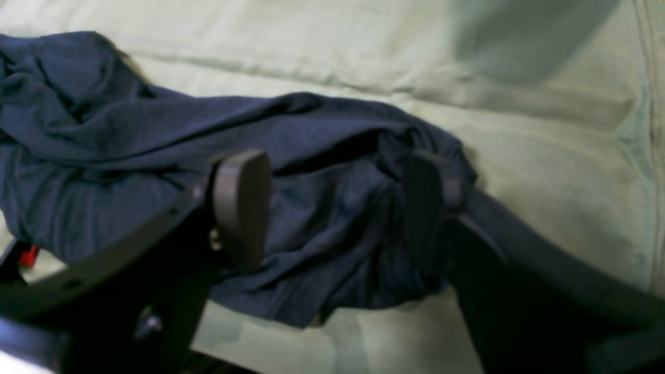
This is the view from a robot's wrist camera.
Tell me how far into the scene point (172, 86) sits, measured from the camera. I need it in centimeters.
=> 22.4 centimeters or so.
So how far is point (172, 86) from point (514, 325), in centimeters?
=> About 25.7 centimeters apart.
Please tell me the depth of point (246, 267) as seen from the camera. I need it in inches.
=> Its depth is about 3.5 inches.
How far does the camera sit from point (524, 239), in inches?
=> I'd estimate 2.5 inches.
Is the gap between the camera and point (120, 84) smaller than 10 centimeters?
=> no
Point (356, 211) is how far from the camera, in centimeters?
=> Close to 17.1 centimeters.
